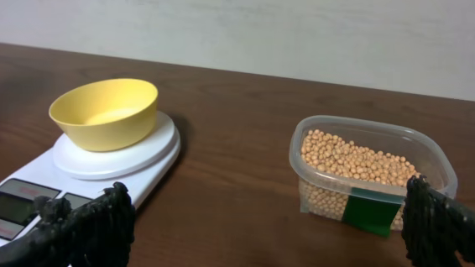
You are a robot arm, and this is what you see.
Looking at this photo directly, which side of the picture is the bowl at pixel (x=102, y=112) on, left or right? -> Left.
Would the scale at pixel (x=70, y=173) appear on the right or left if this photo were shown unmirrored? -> Left.
